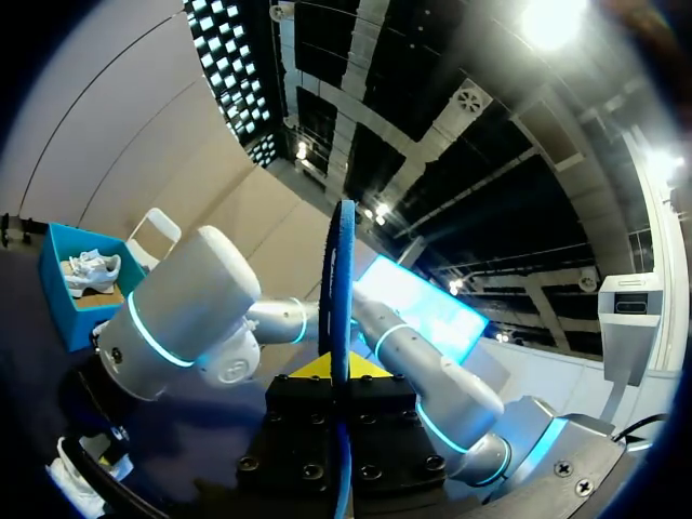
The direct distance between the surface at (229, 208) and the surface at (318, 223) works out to 104.2 centimeters.
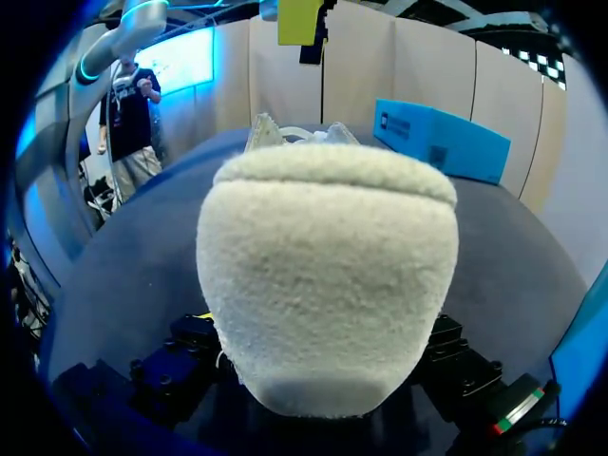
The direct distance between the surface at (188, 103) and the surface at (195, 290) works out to 222.1 centimeters.
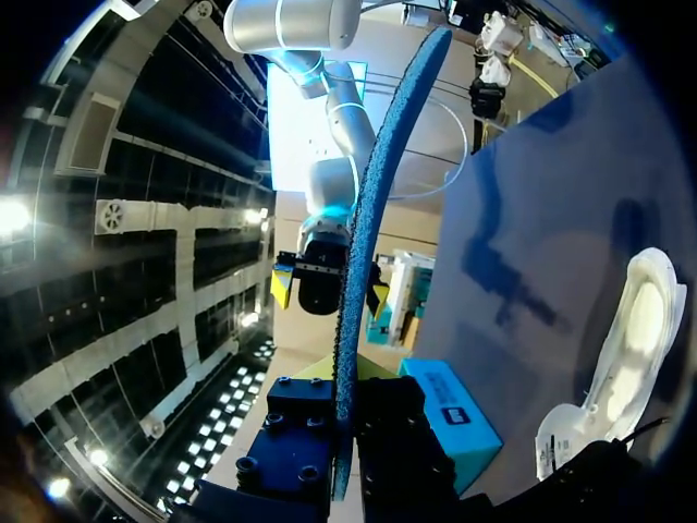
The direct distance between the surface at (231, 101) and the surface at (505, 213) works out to 569.0 centimeters.
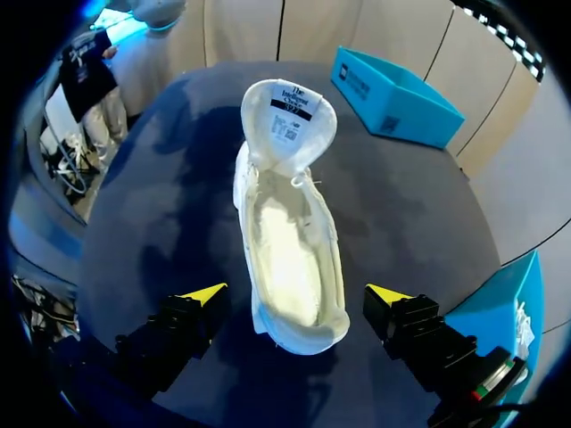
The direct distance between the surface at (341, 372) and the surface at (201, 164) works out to 37.7 centimeters.
